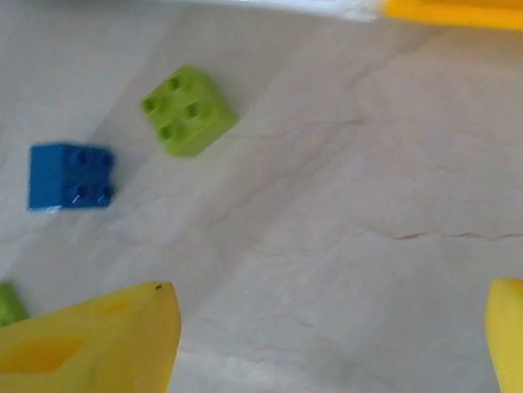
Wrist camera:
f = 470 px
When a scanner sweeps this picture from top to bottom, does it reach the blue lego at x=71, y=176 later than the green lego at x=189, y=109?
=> Yes
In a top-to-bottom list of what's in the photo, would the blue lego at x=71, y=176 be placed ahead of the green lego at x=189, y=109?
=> No
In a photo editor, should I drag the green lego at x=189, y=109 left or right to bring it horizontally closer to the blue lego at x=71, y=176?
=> Left
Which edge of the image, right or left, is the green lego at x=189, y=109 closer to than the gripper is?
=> Left
